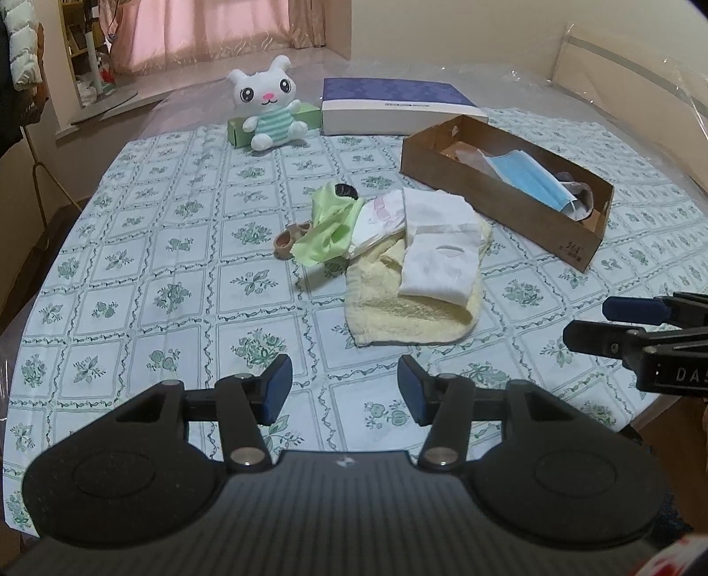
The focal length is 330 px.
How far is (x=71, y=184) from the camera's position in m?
1.193

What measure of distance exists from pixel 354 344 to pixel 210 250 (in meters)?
0.222

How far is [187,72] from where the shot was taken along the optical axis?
1391mm

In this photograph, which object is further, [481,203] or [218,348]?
[481,203]

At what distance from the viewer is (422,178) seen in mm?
501

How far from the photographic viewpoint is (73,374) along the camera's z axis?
10.28 inches

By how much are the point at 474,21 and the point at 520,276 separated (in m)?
1.513

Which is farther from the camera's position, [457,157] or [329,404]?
[457,157]

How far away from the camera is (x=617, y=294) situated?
0.341 meters

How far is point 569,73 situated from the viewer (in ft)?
4.084

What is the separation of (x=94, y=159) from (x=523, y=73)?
7.033ft

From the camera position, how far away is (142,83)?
1.382 meters

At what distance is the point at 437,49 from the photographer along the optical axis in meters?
1.228

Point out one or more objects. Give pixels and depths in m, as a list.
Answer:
- flat blue-and-white box (398, 106): 0.610 m
- blue face mask (529, 179): 0.460 m
- open cardboard box (500, 199): 0.417 m
- pale pink-printed packet (382, 219): 0.386 m
- yellow towel (411, 305): 0.324 m
- green carton (309, 115): 0.637 m

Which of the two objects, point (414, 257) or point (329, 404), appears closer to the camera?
point (329, 404)

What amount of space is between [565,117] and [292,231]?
3.606 feet

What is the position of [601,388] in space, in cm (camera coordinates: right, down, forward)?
(27.6, 11.5, 26.1)

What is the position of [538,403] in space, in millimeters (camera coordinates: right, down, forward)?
(53, 34, 75)
